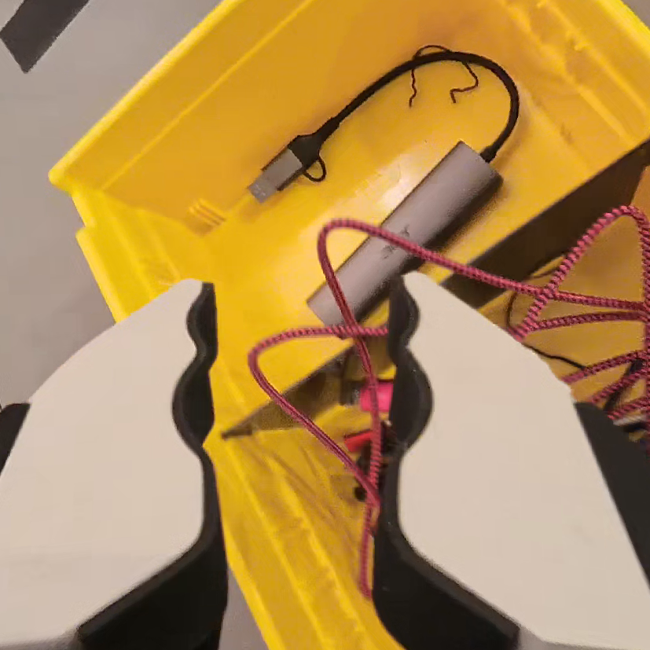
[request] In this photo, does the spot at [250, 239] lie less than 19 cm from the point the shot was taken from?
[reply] No.
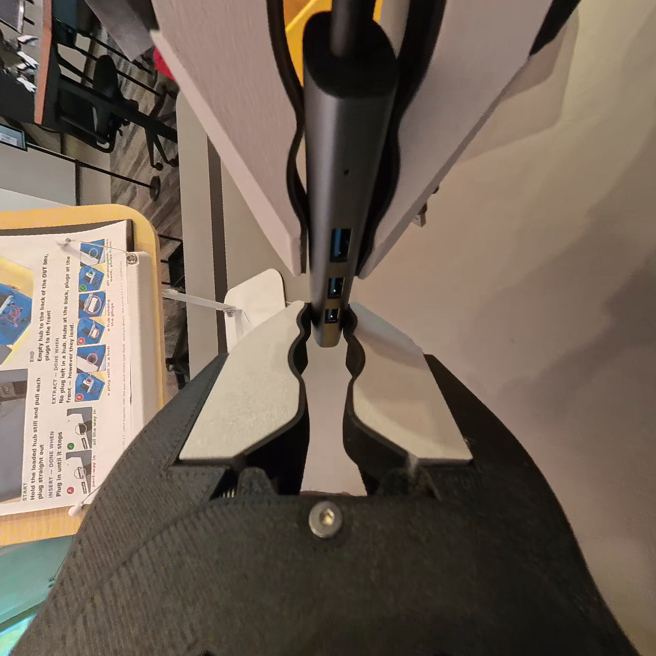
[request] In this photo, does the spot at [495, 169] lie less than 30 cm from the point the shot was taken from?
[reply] Yes.
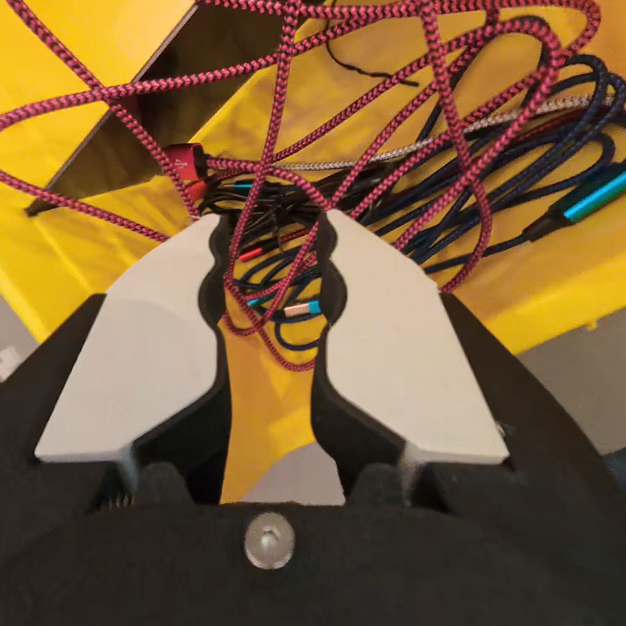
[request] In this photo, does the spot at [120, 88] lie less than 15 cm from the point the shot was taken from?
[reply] Yes.
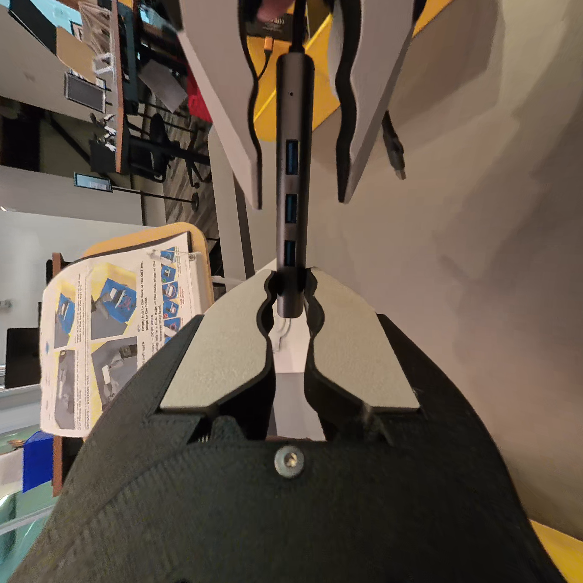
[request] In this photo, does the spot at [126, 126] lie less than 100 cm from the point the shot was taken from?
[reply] No.
